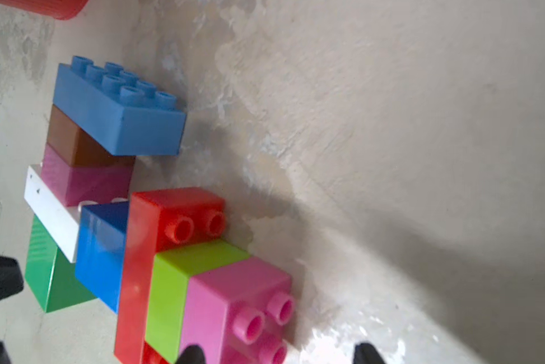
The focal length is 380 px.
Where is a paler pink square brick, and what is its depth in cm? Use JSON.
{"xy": [241, 305], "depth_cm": 11.8}
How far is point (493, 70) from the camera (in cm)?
10.1
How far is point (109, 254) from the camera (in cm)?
15.9
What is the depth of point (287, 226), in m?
0.141
